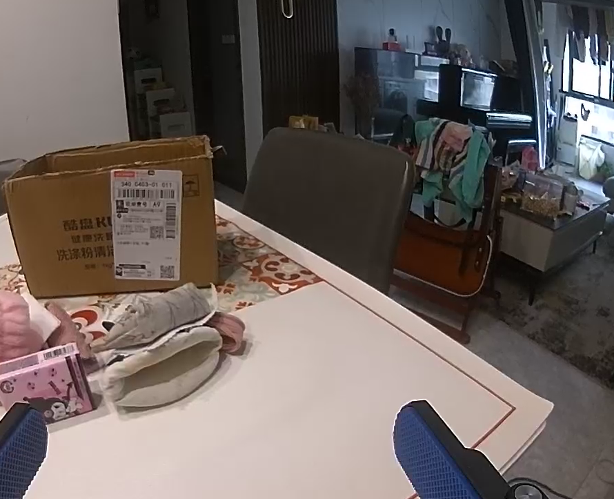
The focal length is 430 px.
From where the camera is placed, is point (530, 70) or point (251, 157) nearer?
point (251, 157)

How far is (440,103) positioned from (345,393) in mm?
3848

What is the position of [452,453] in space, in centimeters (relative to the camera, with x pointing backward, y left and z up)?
(-8.4, -3.5, -4.4)

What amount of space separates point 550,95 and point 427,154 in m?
4.155

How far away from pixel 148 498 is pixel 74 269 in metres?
0.292

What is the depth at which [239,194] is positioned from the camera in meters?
3.300

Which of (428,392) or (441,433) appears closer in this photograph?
(441,433)

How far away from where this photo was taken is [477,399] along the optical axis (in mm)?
325

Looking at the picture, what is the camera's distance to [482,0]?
373.1 centimetres

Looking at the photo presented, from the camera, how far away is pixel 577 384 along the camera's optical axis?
1358 millimetres

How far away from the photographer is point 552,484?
96.2cm

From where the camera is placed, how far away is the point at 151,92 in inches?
142.76

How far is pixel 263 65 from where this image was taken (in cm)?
261.9

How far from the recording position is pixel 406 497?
238mm

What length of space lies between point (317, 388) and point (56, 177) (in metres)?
0.326

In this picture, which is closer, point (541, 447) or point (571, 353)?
point (541, 447)

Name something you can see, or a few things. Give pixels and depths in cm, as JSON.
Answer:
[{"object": "piano", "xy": [483, 96], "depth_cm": 387.5}]

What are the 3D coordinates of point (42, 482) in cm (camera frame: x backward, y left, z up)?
(-21.6, 17.3, -15.9)
